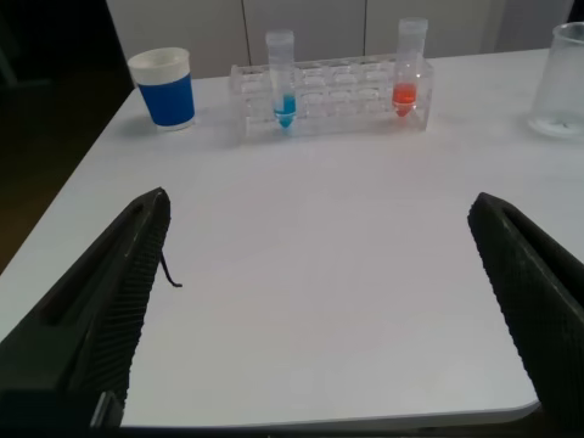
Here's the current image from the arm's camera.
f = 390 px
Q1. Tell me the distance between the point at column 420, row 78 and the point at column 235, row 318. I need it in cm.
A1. 34.8

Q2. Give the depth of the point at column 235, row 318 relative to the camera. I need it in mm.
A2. 299

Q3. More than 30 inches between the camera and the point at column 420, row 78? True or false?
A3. false

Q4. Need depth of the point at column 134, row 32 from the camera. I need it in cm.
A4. 121.6

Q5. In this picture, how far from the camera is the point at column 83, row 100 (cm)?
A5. 270.2

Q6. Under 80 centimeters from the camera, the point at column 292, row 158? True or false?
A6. true

